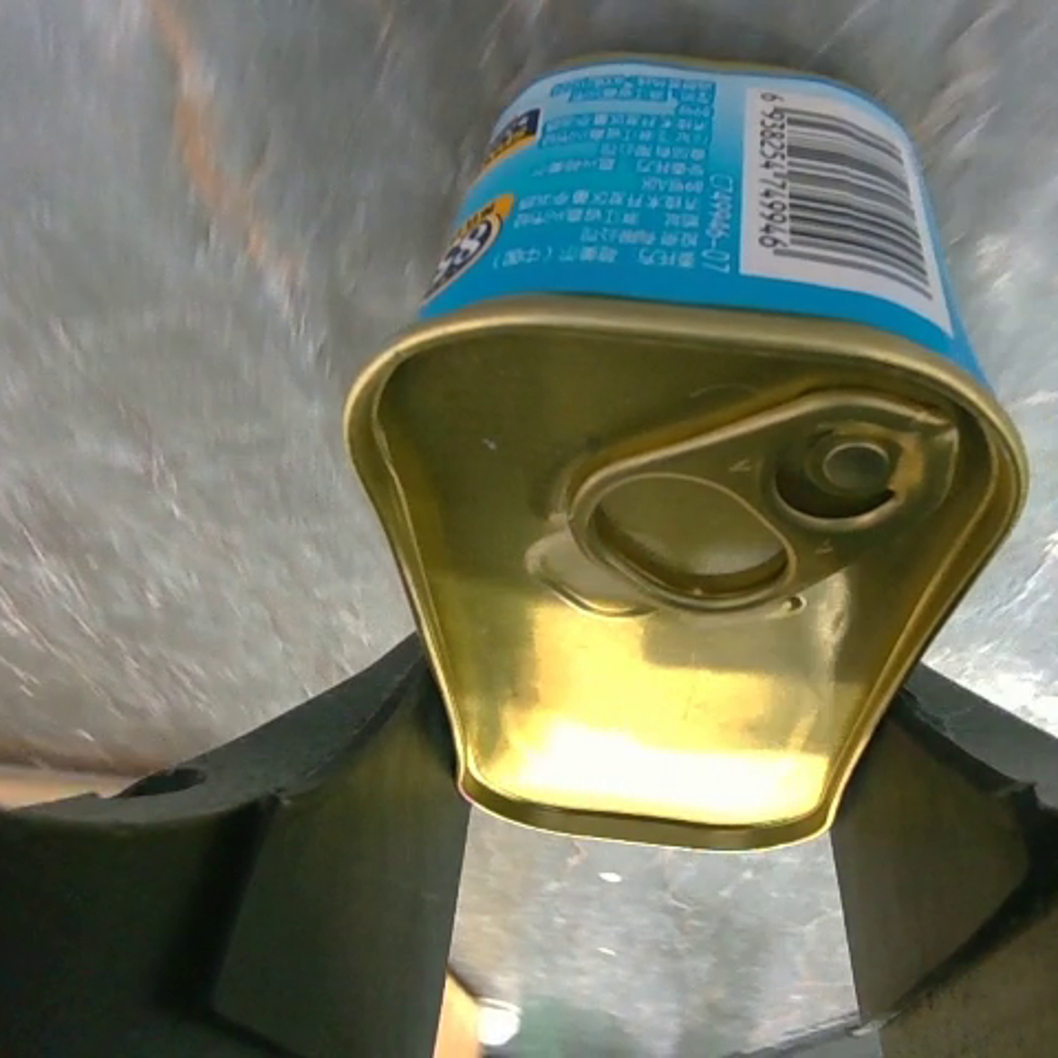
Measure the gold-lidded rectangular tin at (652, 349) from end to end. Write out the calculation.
Actual size ≈ 10.2 cm
Endpoints: (561, 70), (812, 834)
Size in the image = √((812 − 561)² + (834 − 70)²) = 804 px
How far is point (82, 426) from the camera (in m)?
0.159
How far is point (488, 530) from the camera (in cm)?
8.4
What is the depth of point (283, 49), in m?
0.101
